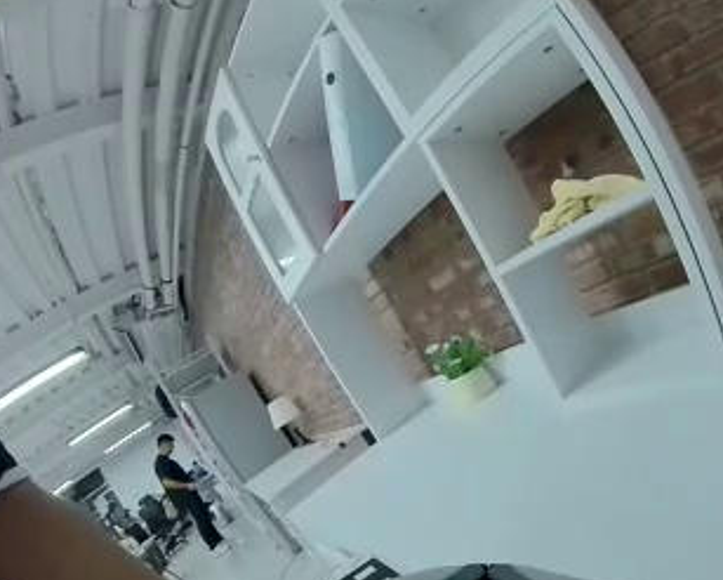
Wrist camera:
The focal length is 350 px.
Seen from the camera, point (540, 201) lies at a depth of 2.4 ft.
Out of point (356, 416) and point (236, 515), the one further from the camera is point (236, 515).
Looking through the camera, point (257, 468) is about 9.0 ft away.
